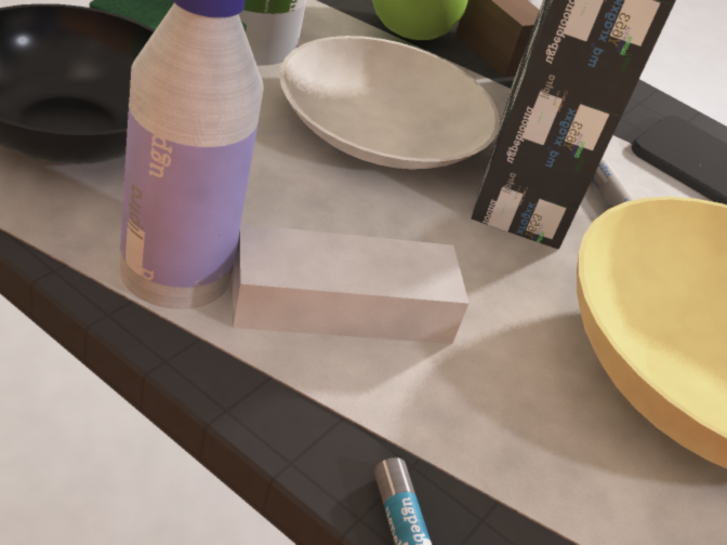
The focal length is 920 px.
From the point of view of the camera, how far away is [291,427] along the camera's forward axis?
423 millimetres

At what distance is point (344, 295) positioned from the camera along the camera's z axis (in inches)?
17.80

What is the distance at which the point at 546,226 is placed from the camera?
0.558 metres

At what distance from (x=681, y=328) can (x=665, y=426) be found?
0.122 metres

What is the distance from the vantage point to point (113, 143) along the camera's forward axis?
0.489 meters

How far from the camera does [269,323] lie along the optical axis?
46.0 cm

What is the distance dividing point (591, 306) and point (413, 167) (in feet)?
0.540

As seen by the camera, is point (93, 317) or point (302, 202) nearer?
point (93, 317)

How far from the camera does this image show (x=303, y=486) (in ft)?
1.314

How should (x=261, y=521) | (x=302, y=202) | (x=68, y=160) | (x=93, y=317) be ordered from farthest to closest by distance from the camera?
(x=261, y=521)
(x=302, y=202)
(x=68, y=160)
(x=93, y=317)

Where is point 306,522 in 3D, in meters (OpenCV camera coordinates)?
(-0.024, 0.107, 0.396)

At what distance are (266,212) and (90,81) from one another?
0.482ft

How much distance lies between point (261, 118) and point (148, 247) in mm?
191

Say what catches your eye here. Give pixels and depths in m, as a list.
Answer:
- block [498,31]: 0.717 m
- bowl [388,102]: 0.645 m

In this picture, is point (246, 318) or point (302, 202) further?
point (302, 202)

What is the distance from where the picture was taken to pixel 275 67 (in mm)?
654

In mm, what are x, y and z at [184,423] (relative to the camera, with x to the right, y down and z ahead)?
(-81, 69, 423)

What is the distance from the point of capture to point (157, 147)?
40.0cm
